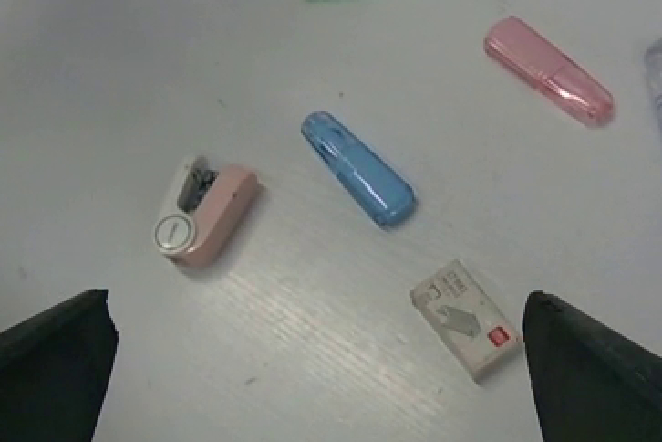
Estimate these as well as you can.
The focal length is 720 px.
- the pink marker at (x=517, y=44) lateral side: right
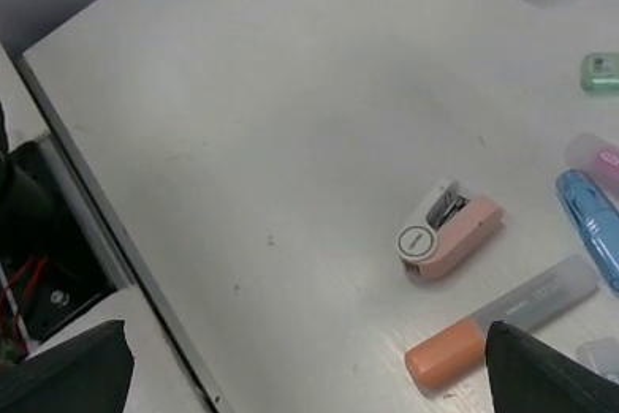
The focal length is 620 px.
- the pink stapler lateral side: right
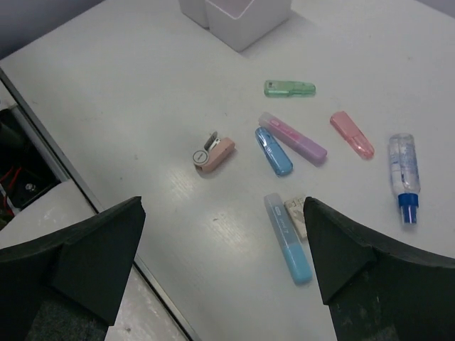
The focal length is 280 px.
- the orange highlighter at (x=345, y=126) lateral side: right
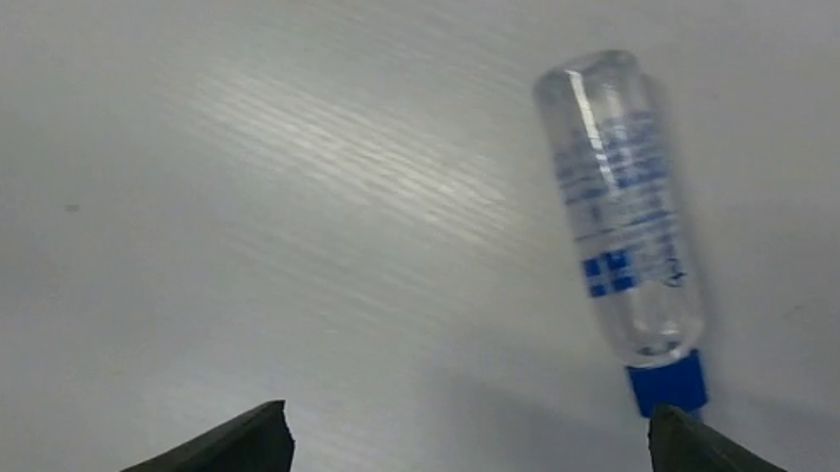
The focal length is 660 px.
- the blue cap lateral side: right
